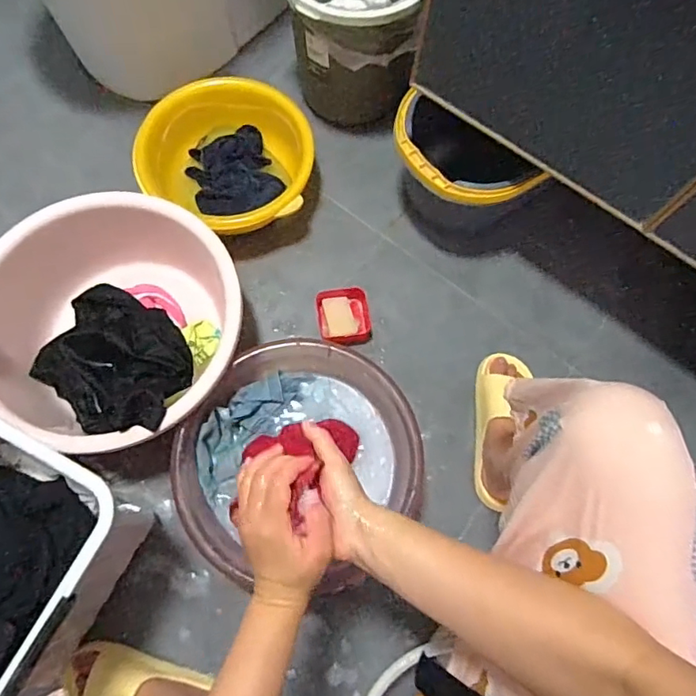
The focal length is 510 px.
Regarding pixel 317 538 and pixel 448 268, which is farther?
pixel 448 268

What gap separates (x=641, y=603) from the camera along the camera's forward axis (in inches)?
14.50

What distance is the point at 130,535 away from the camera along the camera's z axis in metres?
0.757

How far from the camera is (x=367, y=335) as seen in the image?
875 mm

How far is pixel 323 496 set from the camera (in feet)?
1.483

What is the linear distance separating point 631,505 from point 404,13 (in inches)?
28.86

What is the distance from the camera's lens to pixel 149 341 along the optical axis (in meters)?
0.779

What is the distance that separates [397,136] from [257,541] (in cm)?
64.6

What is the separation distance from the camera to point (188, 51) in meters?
1.042

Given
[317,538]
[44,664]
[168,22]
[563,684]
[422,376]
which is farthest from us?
[168,22]

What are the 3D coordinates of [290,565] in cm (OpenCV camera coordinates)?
(-4.7, 17.8, 42.1)

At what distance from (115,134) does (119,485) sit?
2.435ft

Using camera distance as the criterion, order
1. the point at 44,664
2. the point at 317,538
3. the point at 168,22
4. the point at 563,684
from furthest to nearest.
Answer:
the point at 168,22
the point at 44,664
the point at 317,538
the point at 563,684

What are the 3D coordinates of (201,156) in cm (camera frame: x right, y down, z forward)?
(-27.4, -35.7, 96.1)

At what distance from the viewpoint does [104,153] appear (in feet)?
3.605

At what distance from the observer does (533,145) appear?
2.333 feet

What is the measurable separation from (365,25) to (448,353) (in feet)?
1.763

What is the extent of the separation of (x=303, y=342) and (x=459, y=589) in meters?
0.450

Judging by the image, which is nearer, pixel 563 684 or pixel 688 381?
pixel 563 684

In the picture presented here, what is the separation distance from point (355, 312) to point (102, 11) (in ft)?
2.457

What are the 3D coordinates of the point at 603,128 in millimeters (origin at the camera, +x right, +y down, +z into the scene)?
(316, -272, 637)

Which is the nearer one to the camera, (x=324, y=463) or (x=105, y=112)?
(x=324, y=463)

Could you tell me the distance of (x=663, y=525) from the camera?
0.370m
